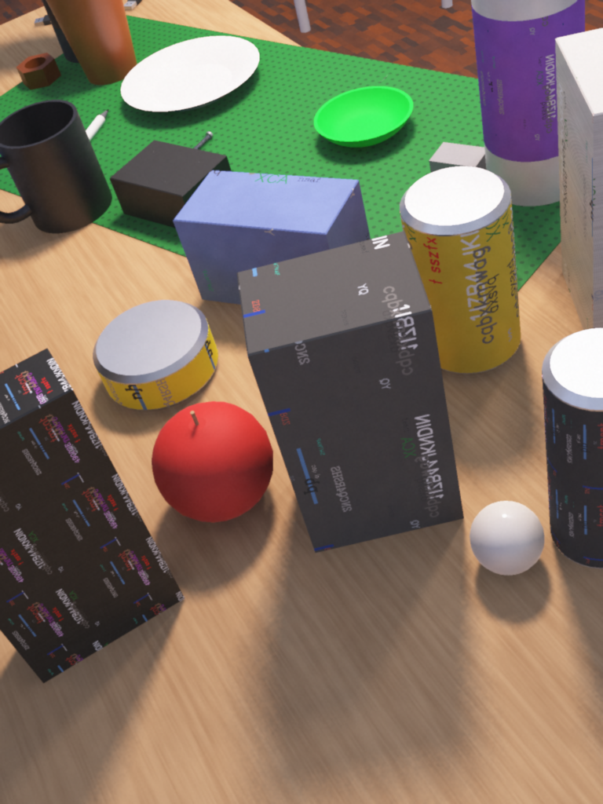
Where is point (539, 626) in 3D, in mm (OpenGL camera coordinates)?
(125, -118, -518)

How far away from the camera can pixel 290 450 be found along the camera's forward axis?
0.515m

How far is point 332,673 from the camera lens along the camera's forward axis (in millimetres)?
525

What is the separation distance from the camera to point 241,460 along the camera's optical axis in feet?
1.871

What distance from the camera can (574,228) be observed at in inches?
24.66

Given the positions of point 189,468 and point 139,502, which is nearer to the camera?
point 189,468

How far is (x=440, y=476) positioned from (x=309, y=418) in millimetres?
92

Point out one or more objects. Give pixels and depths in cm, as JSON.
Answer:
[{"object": "can", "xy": [155, 355], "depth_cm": 68.0}]

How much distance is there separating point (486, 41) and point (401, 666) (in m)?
0.428

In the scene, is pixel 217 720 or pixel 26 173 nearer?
pixel 217 720

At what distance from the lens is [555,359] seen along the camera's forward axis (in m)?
0.463

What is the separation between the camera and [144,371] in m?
0.670

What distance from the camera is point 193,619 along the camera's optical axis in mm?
567

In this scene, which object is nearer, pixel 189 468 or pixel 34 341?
pixel 189 468

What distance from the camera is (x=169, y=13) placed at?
3.784 ft

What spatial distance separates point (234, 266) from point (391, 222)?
14.2 centimetres

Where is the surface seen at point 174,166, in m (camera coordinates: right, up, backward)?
(-0.107, 0.199, -0.837)

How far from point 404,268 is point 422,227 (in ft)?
0.324
